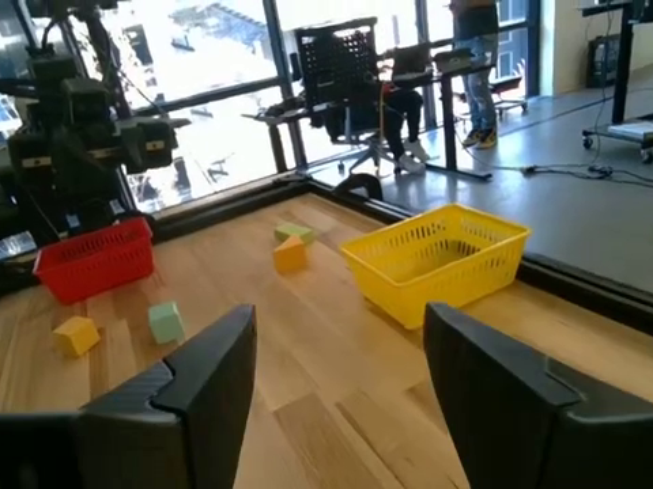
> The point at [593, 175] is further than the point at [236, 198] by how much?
216 centimetres
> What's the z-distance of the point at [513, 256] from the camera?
43 centimetres
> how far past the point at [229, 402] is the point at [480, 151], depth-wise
370 centimetres
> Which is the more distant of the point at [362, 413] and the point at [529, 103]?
The point at [529, 103]
